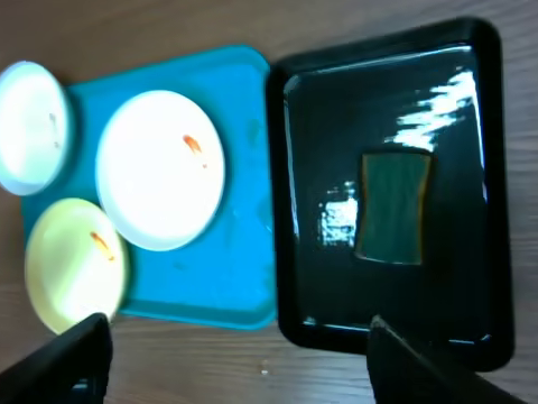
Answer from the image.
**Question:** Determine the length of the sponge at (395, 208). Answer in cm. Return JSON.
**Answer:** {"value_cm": 10.0}

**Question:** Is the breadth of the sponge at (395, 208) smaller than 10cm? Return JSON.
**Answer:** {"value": true}

